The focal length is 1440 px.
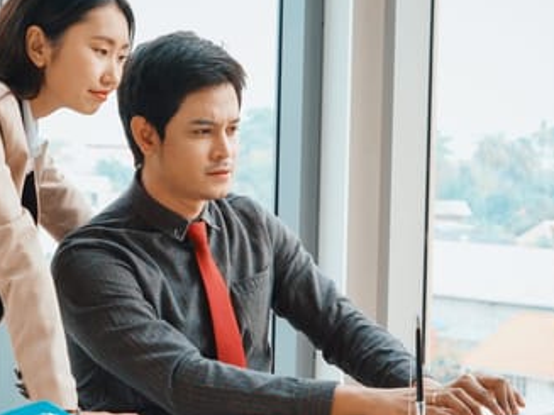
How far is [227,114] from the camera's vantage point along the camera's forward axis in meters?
2.56

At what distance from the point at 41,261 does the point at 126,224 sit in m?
0.32

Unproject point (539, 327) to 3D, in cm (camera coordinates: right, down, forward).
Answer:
(65, 30, 356)

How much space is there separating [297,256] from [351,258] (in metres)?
1.11

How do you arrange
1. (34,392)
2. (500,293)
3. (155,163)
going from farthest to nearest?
1. (500,293)
2. (155,163)
3. (34,392)

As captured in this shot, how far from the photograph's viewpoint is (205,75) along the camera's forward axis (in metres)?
2.55

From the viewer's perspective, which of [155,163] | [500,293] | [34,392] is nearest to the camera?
[34,392]

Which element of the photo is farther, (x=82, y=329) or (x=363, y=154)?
(x=363, y=154)

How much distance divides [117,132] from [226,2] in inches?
20.4

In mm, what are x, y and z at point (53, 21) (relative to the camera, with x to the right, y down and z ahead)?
(-386, -322, 2491)

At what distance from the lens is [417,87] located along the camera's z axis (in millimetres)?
3878

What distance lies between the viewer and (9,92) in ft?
7.85

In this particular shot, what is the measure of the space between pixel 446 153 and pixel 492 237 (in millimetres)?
297

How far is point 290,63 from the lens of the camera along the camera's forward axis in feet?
13.1

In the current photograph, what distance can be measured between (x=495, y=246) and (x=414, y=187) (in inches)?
12.2

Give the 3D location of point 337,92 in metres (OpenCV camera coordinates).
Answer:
(0.16, -0.31, 3.91)

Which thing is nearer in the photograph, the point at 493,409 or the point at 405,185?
the point at 493,409

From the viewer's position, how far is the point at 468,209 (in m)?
3.79

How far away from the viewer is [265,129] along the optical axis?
13.2 ft

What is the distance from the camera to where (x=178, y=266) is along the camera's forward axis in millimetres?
2562

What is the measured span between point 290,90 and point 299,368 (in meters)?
0.77

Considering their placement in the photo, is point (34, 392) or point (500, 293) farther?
point (500, 293)

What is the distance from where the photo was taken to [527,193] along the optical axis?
11.8ft
